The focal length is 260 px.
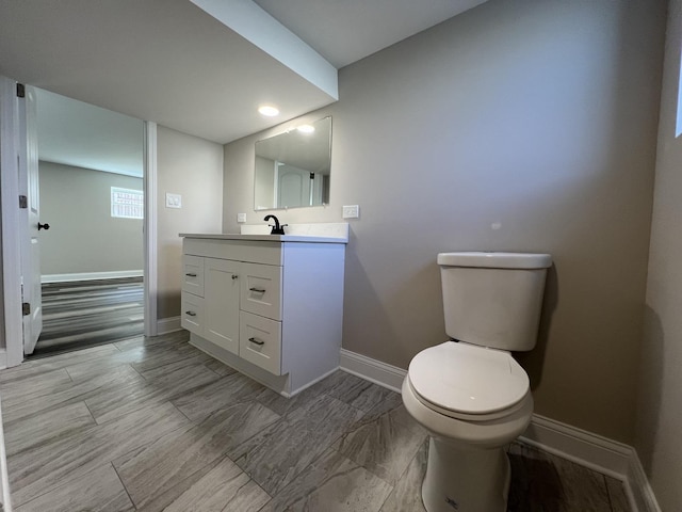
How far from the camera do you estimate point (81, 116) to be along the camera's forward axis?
8.80 ft

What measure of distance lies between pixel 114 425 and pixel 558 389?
1.94m

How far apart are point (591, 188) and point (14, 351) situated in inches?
126

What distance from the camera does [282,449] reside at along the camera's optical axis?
1.05 m

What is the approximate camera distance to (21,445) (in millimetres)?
1021

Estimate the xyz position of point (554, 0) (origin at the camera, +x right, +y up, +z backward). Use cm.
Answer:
(88, 105, -107)

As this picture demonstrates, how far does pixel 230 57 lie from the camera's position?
1.33 meters

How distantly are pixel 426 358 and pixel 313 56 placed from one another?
69.6 inches

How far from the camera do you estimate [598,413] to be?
40.0 inches

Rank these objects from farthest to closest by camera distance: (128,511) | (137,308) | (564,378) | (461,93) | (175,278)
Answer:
(137,308) > (175,278) > (461,93) > (564,378) > (128,511)

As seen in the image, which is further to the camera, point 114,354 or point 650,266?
point 114,354

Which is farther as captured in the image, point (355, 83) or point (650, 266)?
point (355, 83)

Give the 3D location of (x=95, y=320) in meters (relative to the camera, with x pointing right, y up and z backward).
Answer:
(-2.37, -0.62, -2.49)

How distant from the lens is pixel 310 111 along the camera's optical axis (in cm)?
190

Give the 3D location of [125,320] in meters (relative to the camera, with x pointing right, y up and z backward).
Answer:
(-2.12, -0.63, -2.54)

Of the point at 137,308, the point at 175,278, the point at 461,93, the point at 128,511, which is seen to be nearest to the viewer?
the point at 128,511

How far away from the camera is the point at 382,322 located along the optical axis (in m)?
1.58

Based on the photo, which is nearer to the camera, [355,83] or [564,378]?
[564,378]

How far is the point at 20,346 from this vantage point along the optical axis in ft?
5.38

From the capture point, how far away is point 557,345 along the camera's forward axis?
109 centimetres

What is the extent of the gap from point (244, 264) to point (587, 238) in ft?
5.28

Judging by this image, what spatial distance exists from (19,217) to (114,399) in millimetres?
1332

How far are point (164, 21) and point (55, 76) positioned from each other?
39.4 inches
